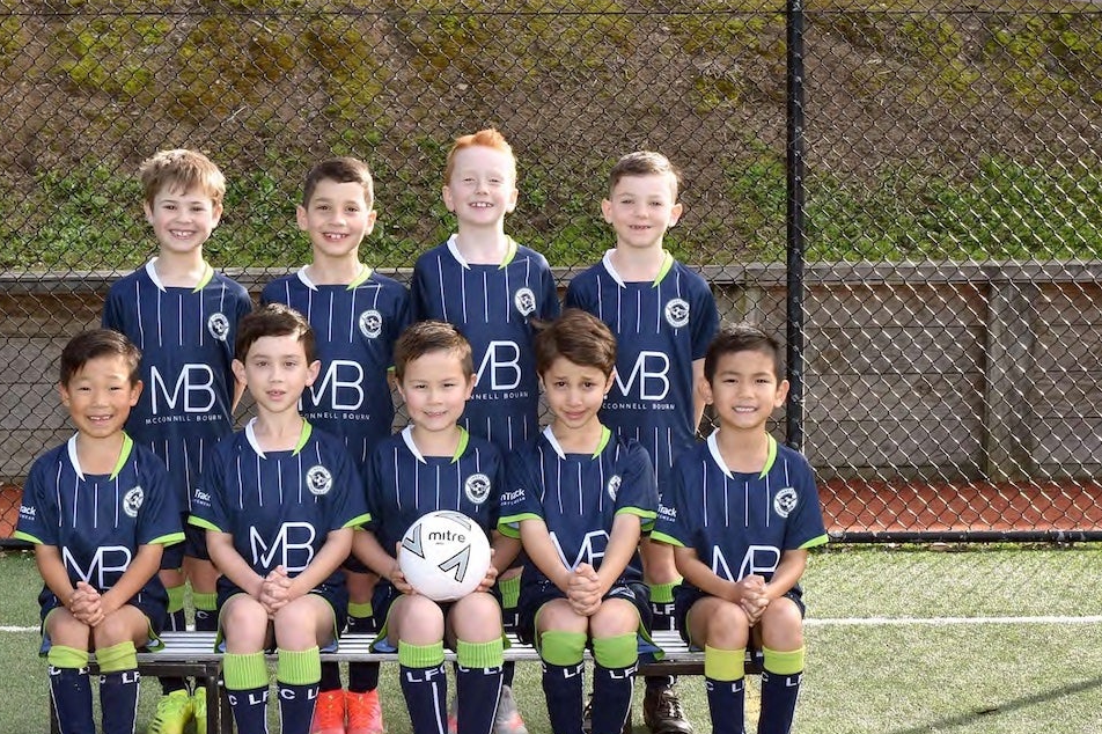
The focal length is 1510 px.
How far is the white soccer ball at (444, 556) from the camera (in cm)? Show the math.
Endpoints: (397, 555), (491, 555)
Physical size ≈ 23.9 cm
Size in the image = 491 - 397 = 94 px
Distance from the camera = focal length * physical size / size in the image = 1510 * 23.9 / 94 = 383.9 cm
